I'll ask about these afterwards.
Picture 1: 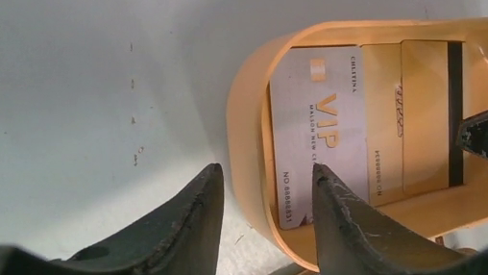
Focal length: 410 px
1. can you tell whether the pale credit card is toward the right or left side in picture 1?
Right
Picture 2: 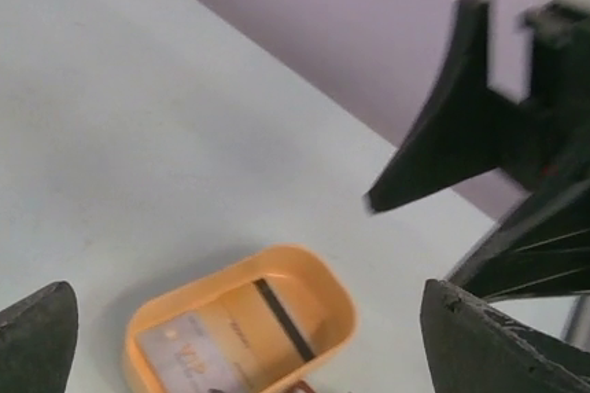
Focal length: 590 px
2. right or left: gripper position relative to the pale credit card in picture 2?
Right
